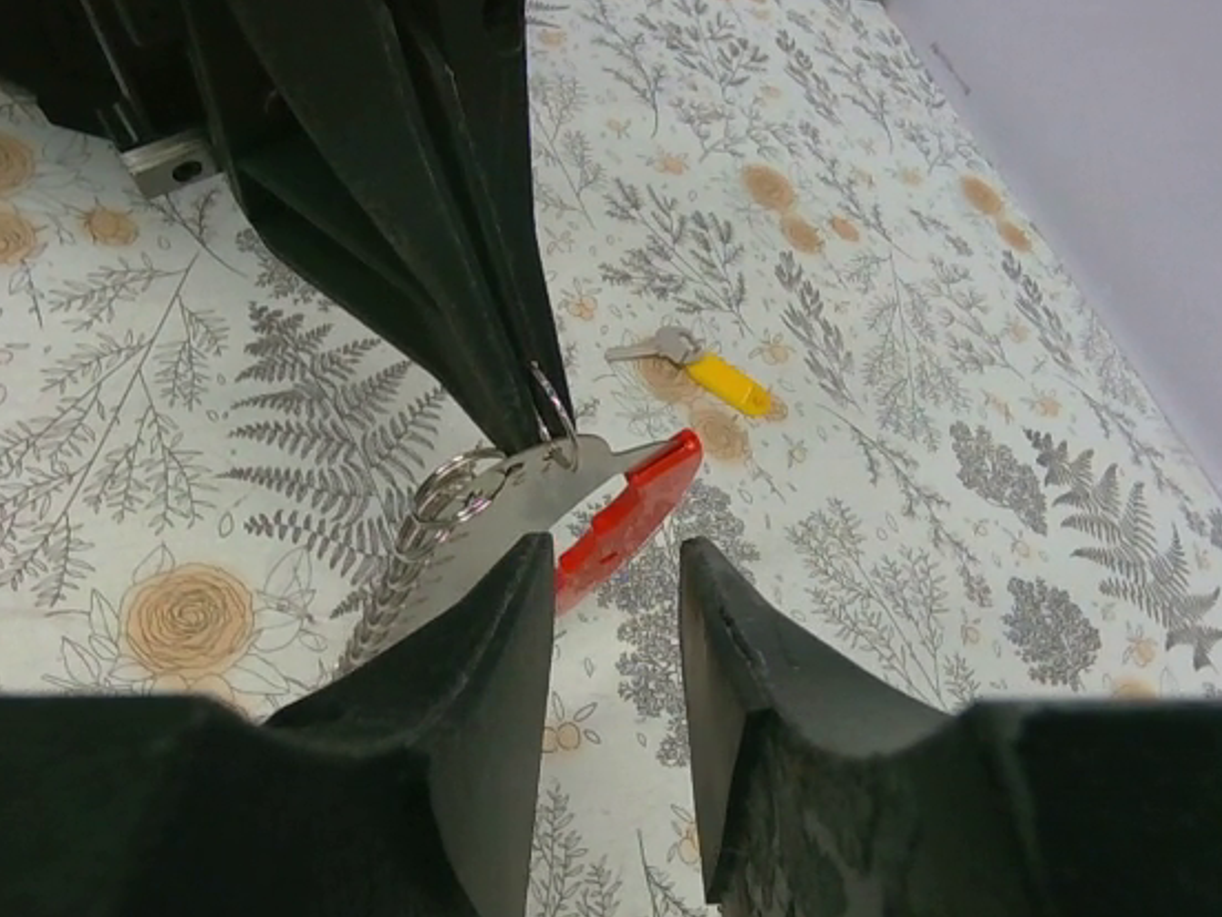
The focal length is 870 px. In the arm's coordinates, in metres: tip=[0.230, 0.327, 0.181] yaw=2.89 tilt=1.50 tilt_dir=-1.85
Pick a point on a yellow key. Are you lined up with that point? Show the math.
Yellow key: at (711, 373)
Spot straight below the gripper: (431, 795)
Gap right in the picture ≈ 0.108 m
Gap up in the picture ≈ 0.206 m
Picture right, in the arm's axes = (cos(yaw), sin(yaw)) = (cos(2.89), sin(2.89)) = (-0.969, 0.249)
Picture up, in the arm's axes = (-sin(yaw), cos(yaw)) = (-0.249, -0.969)
Move = gap right × picture right + gap up × picture up = 0.108 × (-0.969, 0.249) + 0.206 × (-0.249, -0.969) = (-0.156, -0.173) m
Target = tip + move = (0.230, 0.327) + (-0.156, -0.173) = (0.074, 0.154) m
Distance to move = √((-0.156)² + (-0.173)²) = 0.233 m
Lined up (within 0.02 m)? 0.233 ≥ 0.02, so no
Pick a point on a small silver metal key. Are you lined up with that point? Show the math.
Small silver metal key: at (671, 342)
Spot straight below the gripper: (431, 795)
Gap right in the picture ≈ 0.088 m
Gap up in the picture ≈ 0.221 m
Picture right, in the arm's axes = (cos(yaw), sin(yaw)) = (cos(2.89), sin(2.89)) = (-0.969, 0.249)
Picture up, in the arm's axes = (-sin(yaw), cos(yaw)) = (-0.249, -0.969)
Move = gap right × picture right + gap up × picture up = 0.088 × (-0.969, 0.249) + 0.221 × (-0.249, -0.969) = (-0.140, -0.192) m
Target = tip + move = (0.230, 0.327) + (-0.140, -0.192) = (0.090, 0.135) m
Distance to move = √((-0.140)² + (-0.192)²) = 0.238 m
Lined up (within 0.02 m)? 0.238 ≥ 0.02, so no
